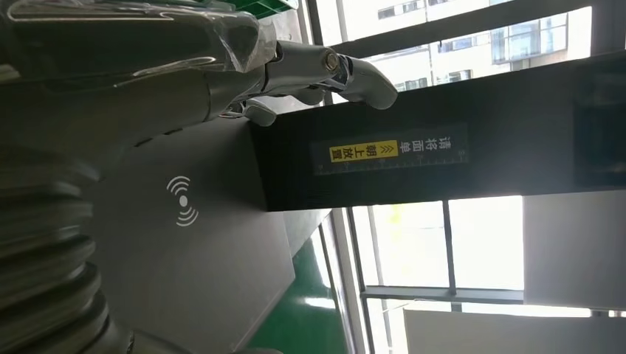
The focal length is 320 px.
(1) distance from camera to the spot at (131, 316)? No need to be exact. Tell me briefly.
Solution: Maybe 28 cm.
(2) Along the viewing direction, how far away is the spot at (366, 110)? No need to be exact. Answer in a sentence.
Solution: The spot at (366, 110) sits about 43 cm away.
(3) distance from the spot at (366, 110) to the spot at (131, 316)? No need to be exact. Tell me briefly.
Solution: Around 35 cm.
